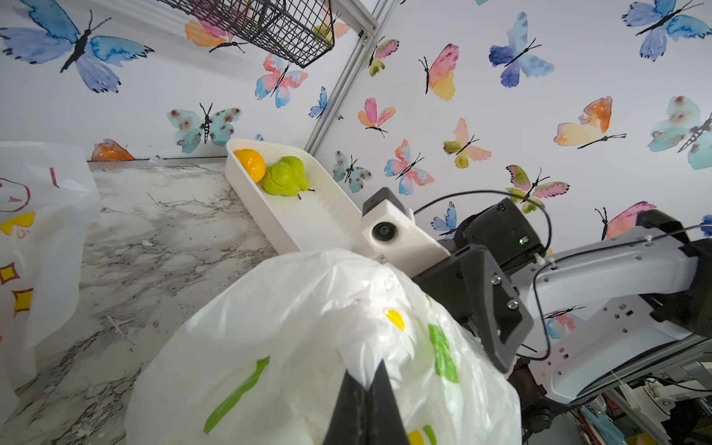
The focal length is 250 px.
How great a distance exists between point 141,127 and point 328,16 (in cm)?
44.0

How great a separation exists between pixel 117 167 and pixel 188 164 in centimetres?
11.5

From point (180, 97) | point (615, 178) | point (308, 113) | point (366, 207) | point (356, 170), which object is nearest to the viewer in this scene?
point (366, 207)

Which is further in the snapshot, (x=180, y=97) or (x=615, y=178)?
(x=615, y=178)

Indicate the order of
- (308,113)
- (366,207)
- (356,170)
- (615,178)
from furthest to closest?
(356,170), (308,113), (615,178), (366,207)

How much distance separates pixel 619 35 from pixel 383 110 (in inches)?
20.32

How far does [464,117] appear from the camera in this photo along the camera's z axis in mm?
661

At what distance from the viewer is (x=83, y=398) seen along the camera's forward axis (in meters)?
0.223

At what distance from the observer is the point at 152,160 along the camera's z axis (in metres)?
0.456

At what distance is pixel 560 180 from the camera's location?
1.986ft

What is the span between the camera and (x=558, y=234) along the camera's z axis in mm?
632

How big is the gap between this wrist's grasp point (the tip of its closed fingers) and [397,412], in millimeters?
30

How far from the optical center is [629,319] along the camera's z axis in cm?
32.7

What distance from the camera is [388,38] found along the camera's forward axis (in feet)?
2.281

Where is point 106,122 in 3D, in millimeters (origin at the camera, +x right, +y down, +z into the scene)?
(-388, -150, 382)

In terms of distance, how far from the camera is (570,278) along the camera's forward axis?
0.250 m

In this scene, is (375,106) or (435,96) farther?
(375,106)

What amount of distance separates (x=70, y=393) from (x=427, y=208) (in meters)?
0.734

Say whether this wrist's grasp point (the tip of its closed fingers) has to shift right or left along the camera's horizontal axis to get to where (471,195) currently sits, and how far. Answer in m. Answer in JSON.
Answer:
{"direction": "right", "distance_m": 0.312}

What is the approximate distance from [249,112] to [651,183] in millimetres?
904

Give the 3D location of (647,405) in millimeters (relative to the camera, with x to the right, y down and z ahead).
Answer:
(1121, 651, 967)

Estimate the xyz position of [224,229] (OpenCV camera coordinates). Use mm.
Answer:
(-236, 5, 437)

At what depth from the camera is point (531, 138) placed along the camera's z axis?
2.003ft

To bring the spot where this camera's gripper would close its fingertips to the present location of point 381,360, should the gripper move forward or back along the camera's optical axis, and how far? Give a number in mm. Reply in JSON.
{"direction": "back", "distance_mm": 17}

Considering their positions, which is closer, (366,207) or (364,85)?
(366,207)

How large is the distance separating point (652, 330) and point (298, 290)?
44.7cm

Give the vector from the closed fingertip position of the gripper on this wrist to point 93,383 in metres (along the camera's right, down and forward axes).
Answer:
(-0.248, 0.086, 0.137)
